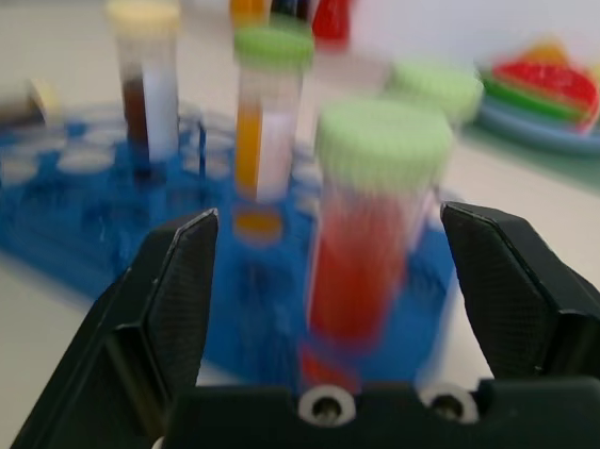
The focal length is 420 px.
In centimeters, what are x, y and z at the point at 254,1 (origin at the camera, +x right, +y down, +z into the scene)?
(-8.1, -39.4, 72.8)

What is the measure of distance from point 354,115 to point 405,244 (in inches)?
1.52

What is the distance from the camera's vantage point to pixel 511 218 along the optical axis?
83mm

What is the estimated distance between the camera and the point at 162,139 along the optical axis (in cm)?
22.2

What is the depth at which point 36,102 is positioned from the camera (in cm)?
28.9

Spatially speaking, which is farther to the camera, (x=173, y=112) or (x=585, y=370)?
(x=173, y=112)

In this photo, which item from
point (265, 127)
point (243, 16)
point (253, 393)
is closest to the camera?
point (253, 393)

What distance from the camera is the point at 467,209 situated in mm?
97

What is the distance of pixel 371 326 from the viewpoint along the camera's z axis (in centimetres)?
13.6

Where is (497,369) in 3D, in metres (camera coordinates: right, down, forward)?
(0.036, 0.026, 0.076)

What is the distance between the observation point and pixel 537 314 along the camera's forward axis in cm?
6.5

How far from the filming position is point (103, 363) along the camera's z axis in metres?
0.059

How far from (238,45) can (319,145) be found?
94mm

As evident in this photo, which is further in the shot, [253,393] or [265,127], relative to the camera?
[265,127]

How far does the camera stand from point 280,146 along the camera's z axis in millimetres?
197

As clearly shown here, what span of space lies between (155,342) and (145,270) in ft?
0.042

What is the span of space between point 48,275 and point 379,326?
0.156 m

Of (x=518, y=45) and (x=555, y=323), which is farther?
(x=518, y=45)

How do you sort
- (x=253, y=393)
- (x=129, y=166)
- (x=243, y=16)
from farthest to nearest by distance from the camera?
(x=243, y=16) > (x=129, y=166) > (x=253, y=393)

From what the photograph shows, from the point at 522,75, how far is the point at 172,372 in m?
0.507

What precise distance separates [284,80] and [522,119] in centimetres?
32.7

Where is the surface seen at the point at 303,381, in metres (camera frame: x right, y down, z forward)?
(0.001, 0.055, 0.150)

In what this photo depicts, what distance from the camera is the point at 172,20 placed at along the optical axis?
192 millimetres
